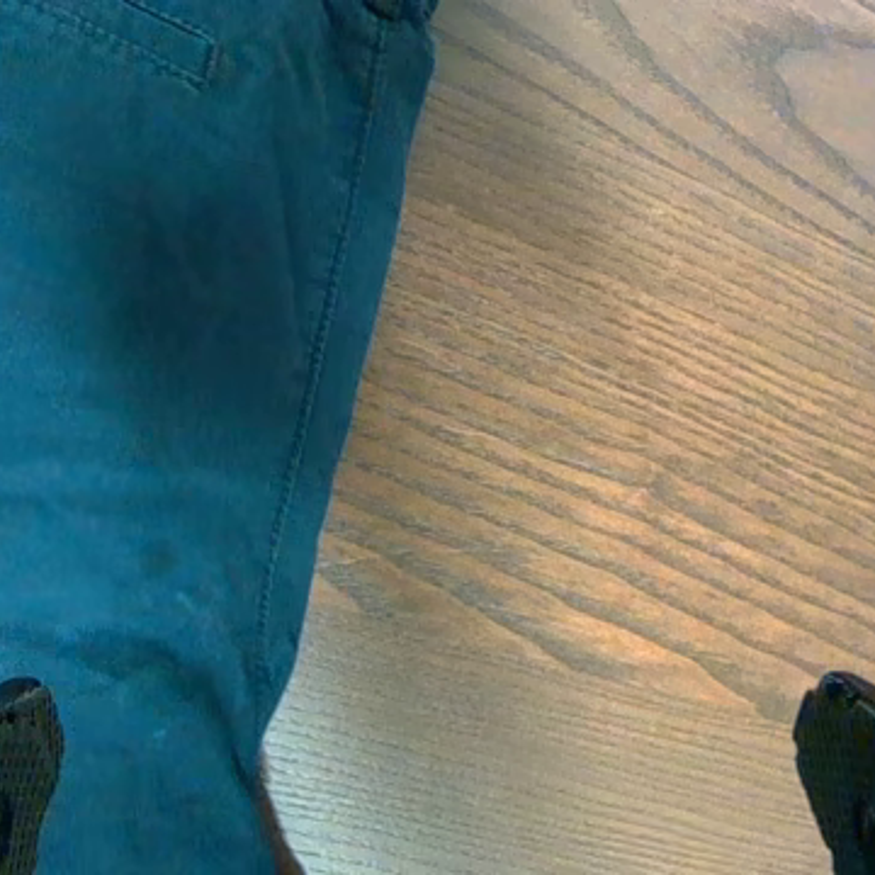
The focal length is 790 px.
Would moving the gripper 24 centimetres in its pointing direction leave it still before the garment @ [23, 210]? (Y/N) N
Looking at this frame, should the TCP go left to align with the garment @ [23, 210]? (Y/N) Y
